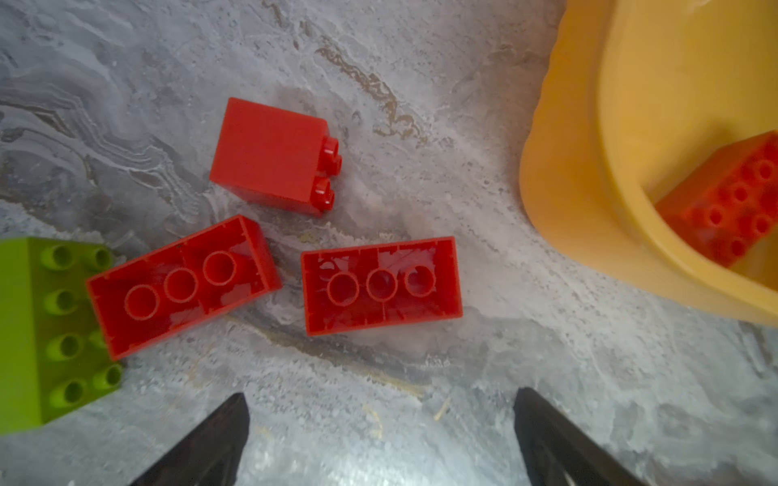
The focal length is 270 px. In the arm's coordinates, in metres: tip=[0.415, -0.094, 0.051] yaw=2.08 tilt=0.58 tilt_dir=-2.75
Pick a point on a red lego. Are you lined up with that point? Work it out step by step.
Red lego: pixel (187, 282)
Where the gripper would land: (377, 368)
Offset right in the picture ≈ -0.079 m
Offset up in the picture ≈ 0.039 m
Picture right, in the arm's axes = (cos(yaw), sin(yaw)) = (cos(2.08), sin(2.08)) = (-0.487, 0.873)
Picture up, in the arm's axes = (-sin(yaw), cos(yaw)) = (-0.873, -0.487)
Move = offset right × picture right + offset up × picture up = -0.079 × (-0.487, 0.873) + 0.039 × (-0.873, -0.487) = (0.004, -0.088) m
New position = tip + move = (0.415, -0.094) + (0.004, -0.088) = (0.419, -0.182) m
Length of the move = √(0.004² + (-0.088)²) = 0.088 m
Lined up (within 0.02 m)? 0.088 ≥ 0.02, so no
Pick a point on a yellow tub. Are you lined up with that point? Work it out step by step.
Yellow tub: pixel (660, 85)
Where the gripper would land: (377, 368)
Offset right in the picture ≈ 0.151 m
Offset up in the picture ≈ 0.135 m
Picture right, in the arm's axes = (cos(yaw), sin(yaw)) = (cos(2.08), sin(2.08)) = (-0.487, 0.873)
Picture up, in the arm's axes = (-sin(yaw), cos(yaw)) = (-0.873, -0.487)
Move = offset right × picture right + offset up × picture up = 0.151 × (-0.487, 0.873) + 0.135 × (-0.873, -0.487) = (-0.191, 0.066) m
New position = tip + move = (0.415, -0.094) + (-0.191, 0.066) = (0.224, -0.028) m
Length of the move = √((-0.191)² + 0.066²) = 0.202 m
Lined up (within 0.02 m)? 0.202 ≥ 0.02, so no
